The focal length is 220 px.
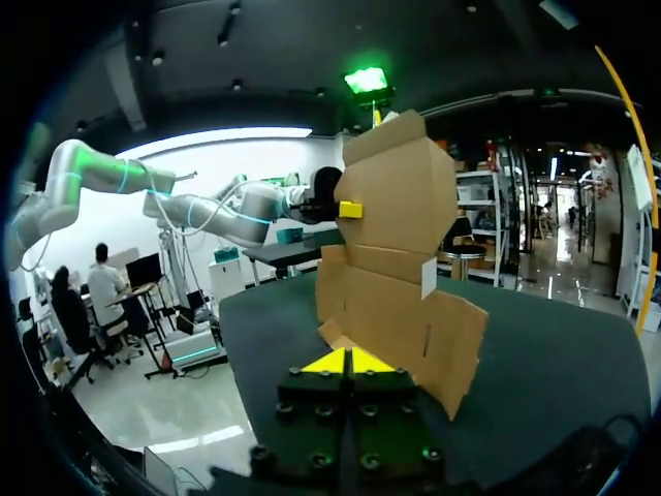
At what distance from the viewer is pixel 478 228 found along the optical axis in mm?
2303

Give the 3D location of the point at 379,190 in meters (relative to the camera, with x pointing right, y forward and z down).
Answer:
(0.048, 0.291, -0.106)

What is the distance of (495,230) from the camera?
210.3 cm

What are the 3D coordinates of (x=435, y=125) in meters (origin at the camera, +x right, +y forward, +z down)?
(1.463, 2.778, -2.290)

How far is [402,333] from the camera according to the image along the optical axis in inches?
11.22

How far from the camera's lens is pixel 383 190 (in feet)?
0.93

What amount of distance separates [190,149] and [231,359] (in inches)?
132.72

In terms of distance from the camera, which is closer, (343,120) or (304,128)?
(304,128)

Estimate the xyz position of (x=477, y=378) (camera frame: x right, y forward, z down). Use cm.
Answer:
(19.8, 24.8, 16.9)

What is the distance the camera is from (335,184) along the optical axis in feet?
1.33

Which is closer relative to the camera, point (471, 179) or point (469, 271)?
point (471, 179)

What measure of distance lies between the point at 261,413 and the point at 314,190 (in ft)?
1.29

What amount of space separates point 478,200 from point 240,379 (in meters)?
2.74

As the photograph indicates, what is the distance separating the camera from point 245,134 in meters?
2.52

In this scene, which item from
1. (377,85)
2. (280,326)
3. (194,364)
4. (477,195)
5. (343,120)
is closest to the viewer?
(280,326)

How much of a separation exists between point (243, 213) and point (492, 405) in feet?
2.08

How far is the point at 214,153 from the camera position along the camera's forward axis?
247.0cm

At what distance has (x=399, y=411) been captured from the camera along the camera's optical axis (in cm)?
6.1

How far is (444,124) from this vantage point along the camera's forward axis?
2.64 m

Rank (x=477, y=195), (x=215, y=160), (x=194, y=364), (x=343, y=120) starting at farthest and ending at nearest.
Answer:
(x=343, y=120), (x=215, y=160), (x=477, y=195), (x=194, y=364)

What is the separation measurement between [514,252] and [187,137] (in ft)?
15.00

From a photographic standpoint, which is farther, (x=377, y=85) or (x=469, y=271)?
(x=469, y=271)

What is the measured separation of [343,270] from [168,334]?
5.905ft
